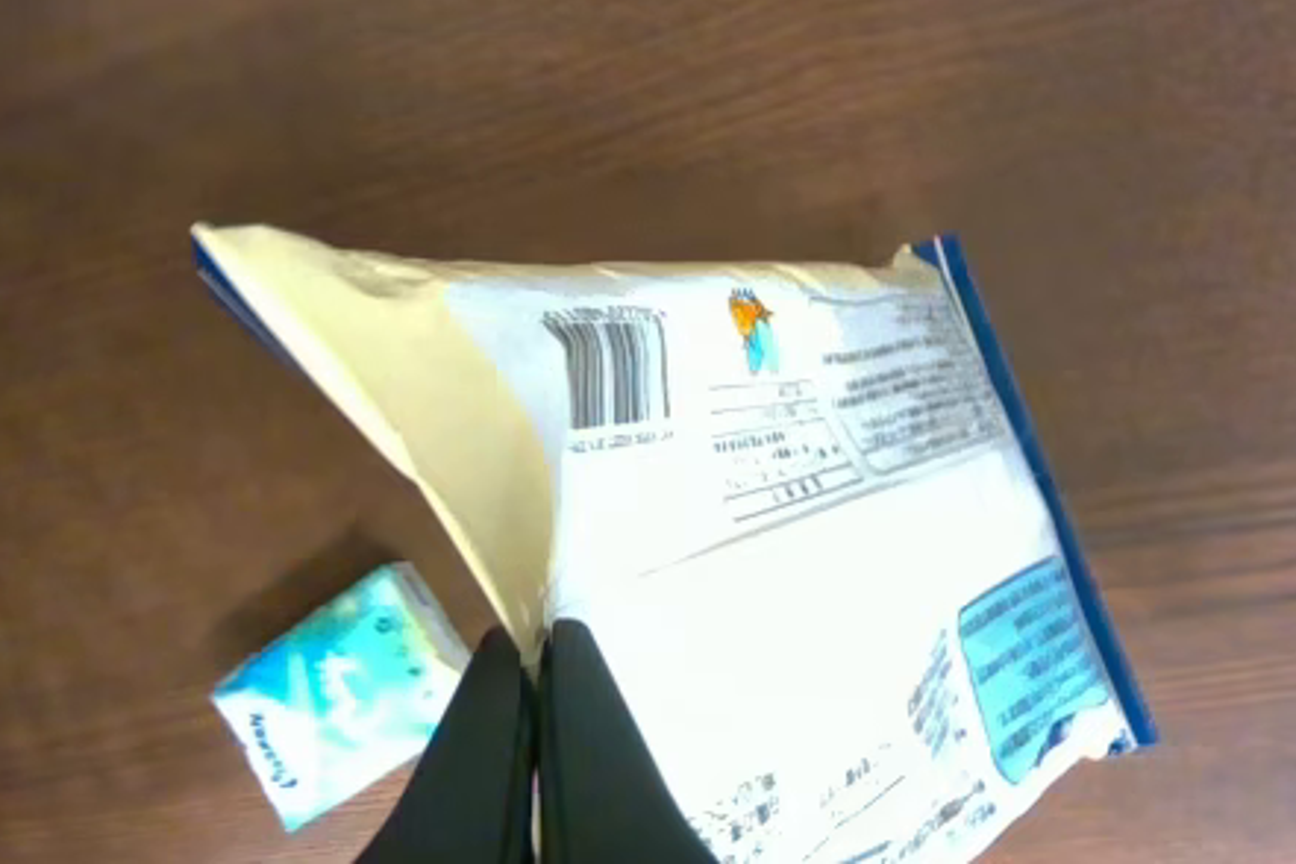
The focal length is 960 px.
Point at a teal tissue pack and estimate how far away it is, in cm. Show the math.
Location: (330, 703)
Edges: (251, 759), (451, 626)
Size in the image = sqrt((451 - 251)^2 + (759 - 626)^2) = 240 px
Real size: about 7.4 cm
Distance from the camera = focal length * real size / size in the image = 960 * 7.4 / 240 = 29.6 cm
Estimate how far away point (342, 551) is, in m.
0.327
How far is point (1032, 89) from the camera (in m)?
0.285
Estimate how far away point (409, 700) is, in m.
0.290
